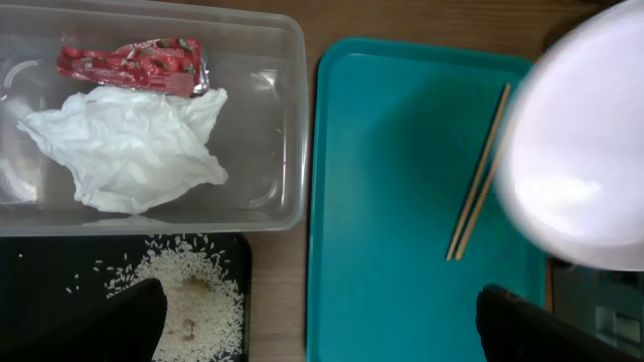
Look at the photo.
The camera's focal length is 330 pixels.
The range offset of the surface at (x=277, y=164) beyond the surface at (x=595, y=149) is 0.165 meters.
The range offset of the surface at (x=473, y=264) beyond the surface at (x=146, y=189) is 0.083 meters.
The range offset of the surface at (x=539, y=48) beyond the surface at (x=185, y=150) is 0.109 meters.
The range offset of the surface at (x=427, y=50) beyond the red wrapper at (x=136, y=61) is 0.088 meters.
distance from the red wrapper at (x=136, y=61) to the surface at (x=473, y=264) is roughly 0.446 meters
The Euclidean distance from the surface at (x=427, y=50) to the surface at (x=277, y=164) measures 0.232 meters.
